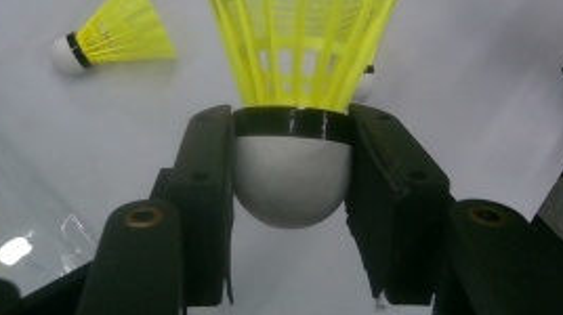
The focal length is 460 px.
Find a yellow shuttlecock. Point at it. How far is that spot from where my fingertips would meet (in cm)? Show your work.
Where the fingertips would meet: at (285, 145), depth ≈ 11.4 cm
Yellow shuttlecock: at (122, 36), depth ≈ 30.0 cm
Ahead = object depth - fingertip depth = 30.0 - 11.4 = 18.6 cm
Right of the fingertips ≈ -9.1 cm
Down from the fingertips ≈ -5.9 cm
Distance = √(ahead² + right² + down²) = √(18.6² + (-9.1)² + (-5.9)²) = 21.5 cm
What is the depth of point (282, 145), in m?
0.092
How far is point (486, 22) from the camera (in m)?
0.425
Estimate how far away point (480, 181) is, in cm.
37.0
